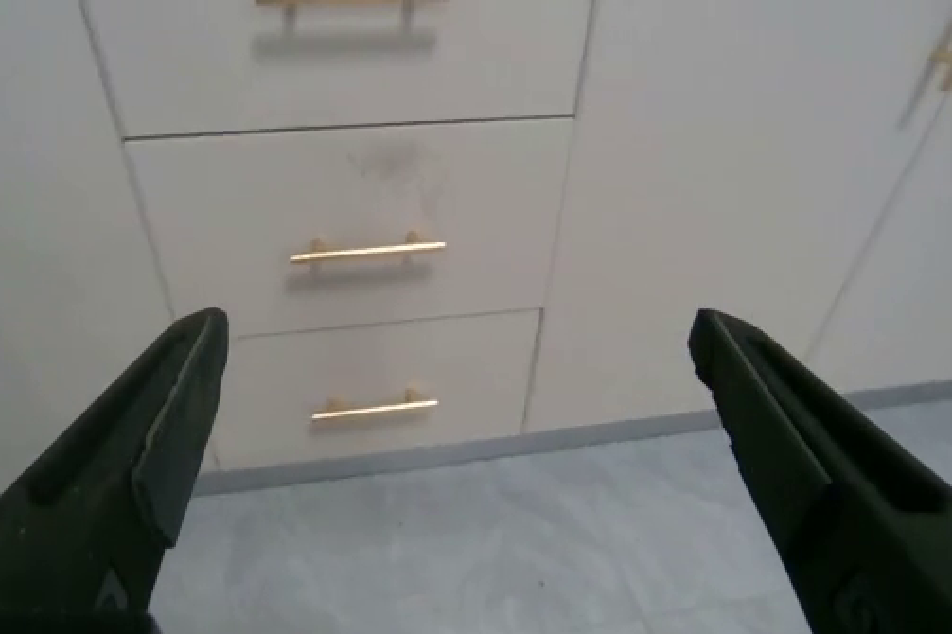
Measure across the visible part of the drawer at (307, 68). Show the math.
Real size ≈ 37.6 cm
Edge pixels: (106, 68), (578, 68)
Size in pixels = 578 - 106 = 472 px
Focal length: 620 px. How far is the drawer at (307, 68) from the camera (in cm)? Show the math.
Distance from the camera = focal length * real size / size in pixels = 620 * 37.6 / 472 = 49.4 cm
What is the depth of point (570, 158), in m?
0.583
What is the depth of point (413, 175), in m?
0.563
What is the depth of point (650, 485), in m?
0.855
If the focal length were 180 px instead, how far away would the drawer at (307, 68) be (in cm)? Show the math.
Distance from the camera = focal length * real size / size in pixels = 180 * 37.6 / 472 = 14.3 cm
